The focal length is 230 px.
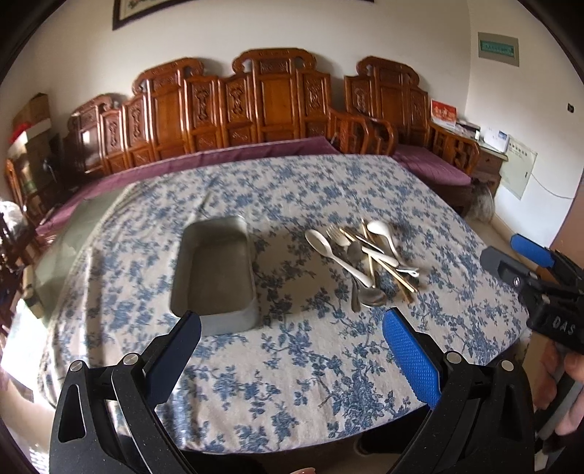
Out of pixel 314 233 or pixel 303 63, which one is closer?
pixel 314 233

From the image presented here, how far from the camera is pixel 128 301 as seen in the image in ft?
1.056

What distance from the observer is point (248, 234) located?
444 millimetres

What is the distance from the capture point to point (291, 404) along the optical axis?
222 mm

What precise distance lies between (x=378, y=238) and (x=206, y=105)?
1311mm

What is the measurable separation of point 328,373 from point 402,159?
1.134 meters

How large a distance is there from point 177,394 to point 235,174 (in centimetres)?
62.8

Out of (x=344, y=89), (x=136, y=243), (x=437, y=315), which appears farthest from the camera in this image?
(x=344, y=89)

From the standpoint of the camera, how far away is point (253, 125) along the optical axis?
1.228 meters

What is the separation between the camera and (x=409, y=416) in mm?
197

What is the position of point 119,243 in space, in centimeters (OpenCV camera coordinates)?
(-43.2, -1.3, 44.1)

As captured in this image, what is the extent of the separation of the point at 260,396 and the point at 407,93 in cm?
184.8

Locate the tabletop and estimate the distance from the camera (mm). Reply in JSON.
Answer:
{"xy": [292, 383], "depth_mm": 243}

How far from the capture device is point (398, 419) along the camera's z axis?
19.7cm

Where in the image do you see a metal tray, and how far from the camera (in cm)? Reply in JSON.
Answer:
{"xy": [215, 274], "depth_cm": 37.2}

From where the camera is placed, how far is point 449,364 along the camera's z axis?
60mm

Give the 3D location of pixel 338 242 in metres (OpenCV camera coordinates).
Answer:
(0.090, -0.011, 0.428)

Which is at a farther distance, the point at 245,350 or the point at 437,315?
the point at 437,315

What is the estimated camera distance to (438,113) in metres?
1.258
